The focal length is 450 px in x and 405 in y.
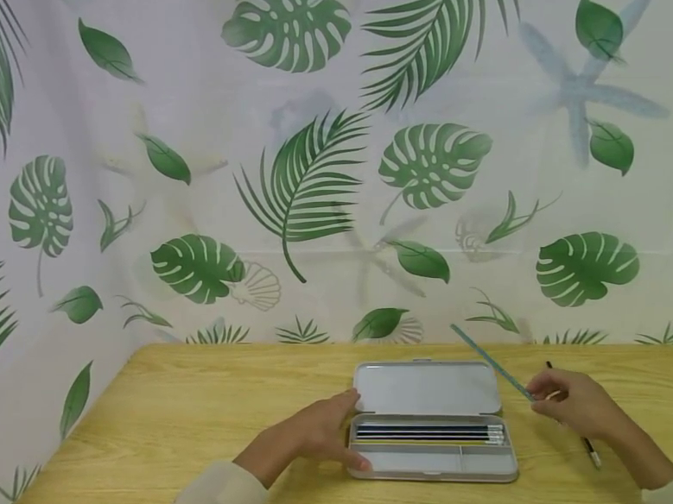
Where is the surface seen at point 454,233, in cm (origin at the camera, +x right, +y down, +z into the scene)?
(17.1, -3.0, 63.8)

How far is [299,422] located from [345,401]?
8.7 cm

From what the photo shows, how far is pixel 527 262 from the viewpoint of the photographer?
65.1 centimetres

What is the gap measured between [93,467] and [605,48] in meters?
0.85

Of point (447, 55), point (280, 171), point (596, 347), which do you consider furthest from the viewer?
point (596, 347)

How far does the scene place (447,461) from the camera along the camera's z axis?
545 mm

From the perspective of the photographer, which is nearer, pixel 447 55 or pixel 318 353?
pixel 447 55

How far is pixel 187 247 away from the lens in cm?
70.3

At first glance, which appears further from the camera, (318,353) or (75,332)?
(318,353)

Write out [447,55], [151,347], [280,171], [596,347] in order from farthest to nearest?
[151,347] > [596,347] > [280,171] > [447,55]

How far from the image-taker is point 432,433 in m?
0.59

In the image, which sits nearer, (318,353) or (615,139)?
(615,139)

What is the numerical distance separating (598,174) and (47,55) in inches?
28.04

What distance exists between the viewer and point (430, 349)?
752 millimetres

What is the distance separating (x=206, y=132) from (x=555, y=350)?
0.65 m

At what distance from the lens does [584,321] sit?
69.9 centimetres

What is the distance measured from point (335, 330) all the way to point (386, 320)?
0.307ft

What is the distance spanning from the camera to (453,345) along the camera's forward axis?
0.76 m

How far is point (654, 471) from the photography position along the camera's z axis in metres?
0.41

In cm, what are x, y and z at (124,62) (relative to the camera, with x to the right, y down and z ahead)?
(-26.3, -26.1, 55.3)

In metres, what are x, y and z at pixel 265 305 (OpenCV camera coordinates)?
(-0.118, 0.099, 0.756)

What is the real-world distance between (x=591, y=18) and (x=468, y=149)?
8.09 inches

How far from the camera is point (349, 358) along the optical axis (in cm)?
74.0
